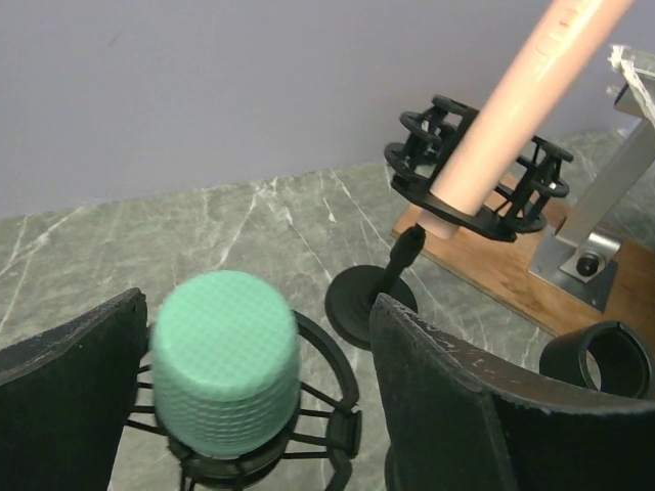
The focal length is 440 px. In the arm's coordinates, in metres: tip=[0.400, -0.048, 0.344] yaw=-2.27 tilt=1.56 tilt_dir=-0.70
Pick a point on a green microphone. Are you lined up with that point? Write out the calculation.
Green microphone: at (224, 373)
Going straight down, the gripper lands at: (236, 488)
Gap right in the image ≈ -0.008 m
Gap up in the image ≈ -0.038 m (measured parallel to the ground, though from here the point appears above the landing spot)
Image right, in the arm's axes = (cos(yaw), sin(yaw)) = (cos(-2.27), sin(-2.27)) = (-0.644, -0.765)
Image up, in the arm's axes = (-sin(yaw), cos(yaw)) = (0.765, -0.644)
Move = gap right × image right + gap up × image up = -0.008 × (-0.644, -0.765) + (-0.038) × (0.765, -0.644) = (-0.024, 0.031) m
Goal = tip + move = (0.400, -0.048) + (-0.024, 0.031) = (0.376, -0.017) m
Length of the move = √((-0.024)² + 0.031²) = 0.039 m
Lined up (within 0.02 m)? 0.039 ≥ 0.02, so no
